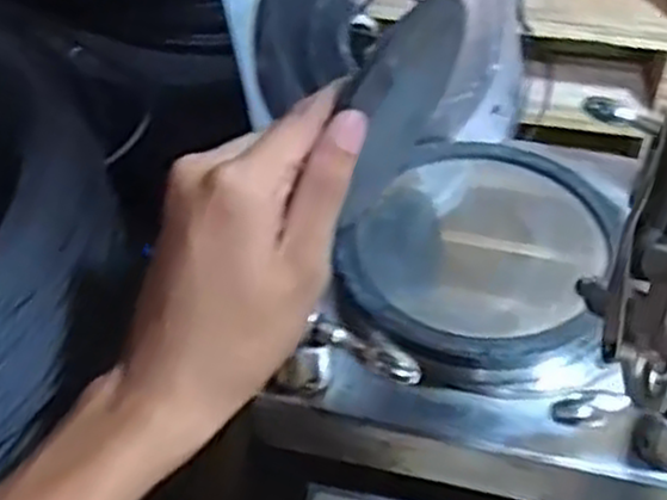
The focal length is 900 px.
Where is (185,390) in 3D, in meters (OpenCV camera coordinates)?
(-0.055, 0.053, 0.348)

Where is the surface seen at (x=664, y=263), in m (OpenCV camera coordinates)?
(0.097, 0.004, 0.260)

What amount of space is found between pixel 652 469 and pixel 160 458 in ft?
0.70

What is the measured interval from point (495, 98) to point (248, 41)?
0.541 ft

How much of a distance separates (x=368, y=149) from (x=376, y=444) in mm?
141

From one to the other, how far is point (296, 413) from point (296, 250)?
0.11 metres

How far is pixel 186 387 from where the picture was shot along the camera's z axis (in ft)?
1.14

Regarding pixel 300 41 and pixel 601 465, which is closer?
pixel 601 465

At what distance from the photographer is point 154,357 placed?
35.1 centimetres

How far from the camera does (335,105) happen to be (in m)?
0.37

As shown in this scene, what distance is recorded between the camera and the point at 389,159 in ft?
1.52

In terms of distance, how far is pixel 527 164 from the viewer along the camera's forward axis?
50.1cm

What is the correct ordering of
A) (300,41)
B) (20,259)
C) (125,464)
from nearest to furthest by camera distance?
1. (125,464)
2. (20,259)
3. (300,41)

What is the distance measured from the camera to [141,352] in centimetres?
35.9

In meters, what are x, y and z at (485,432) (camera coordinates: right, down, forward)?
(0.071, 0.085, 0.422)

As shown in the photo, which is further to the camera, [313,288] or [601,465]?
[601,465]

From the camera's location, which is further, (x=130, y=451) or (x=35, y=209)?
(x=35, y=209)

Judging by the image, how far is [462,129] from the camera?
1.772 feet

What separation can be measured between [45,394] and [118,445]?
0.09 metres

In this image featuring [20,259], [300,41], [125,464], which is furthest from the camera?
[300,41]

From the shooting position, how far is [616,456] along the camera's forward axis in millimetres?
407

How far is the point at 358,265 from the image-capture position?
17.71 inches

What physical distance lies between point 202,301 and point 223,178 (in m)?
0.05
